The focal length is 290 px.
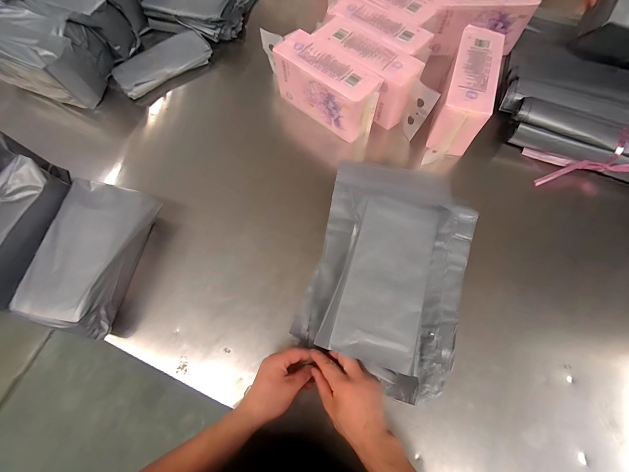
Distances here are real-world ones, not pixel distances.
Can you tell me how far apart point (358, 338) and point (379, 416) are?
0.11 m

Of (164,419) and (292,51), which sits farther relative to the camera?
(164,419)

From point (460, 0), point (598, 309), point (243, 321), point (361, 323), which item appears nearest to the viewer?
point (361, 323)

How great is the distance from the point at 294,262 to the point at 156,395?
117.9 cm

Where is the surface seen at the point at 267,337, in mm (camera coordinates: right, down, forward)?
(-88, 189, 549)

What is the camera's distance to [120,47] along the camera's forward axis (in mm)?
799

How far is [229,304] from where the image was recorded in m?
0.58

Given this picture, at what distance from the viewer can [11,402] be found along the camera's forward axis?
128.7cm

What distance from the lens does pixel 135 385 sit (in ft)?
4.29

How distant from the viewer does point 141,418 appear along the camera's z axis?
129.2cm

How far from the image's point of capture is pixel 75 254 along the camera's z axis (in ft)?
1.70

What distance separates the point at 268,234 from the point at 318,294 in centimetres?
18.1

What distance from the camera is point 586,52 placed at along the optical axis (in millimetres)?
831

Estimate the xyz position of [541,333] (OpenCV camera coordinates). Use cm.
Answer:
(76.8, 32.9, 99.3)

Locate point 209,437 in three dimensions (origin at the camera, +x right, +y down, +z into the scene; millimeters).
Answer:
(-141, 269, 394)

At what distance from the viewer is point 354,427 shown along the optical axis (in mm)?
394

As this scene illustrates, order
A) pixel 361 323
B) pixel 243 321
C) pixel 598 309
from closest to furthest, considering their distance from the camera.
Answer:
pixel 361 323
pixel 243 321
pixel 598 309

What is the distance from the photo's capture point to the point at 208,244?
0.63 meters

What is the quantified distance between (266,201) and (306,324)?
0.30 metres

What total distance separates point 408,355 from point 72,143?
3.811ft

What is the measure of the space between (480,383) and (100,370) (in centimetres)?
153.0

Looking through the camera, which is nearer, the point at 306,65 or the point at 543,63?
the point at 306,65
